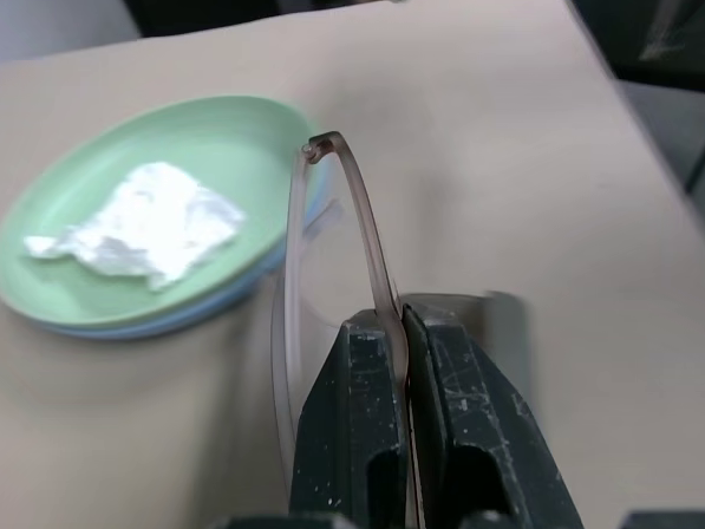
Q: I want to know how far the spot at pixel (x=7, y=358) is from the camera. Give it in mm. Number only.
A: 229
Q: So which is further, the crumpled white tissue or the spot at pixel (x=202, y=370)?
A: crumpled white tissue
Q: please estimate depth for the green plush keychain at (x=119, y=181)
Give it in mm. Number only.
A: no green plush keychain visible
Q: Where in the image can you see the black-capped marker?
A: not in view
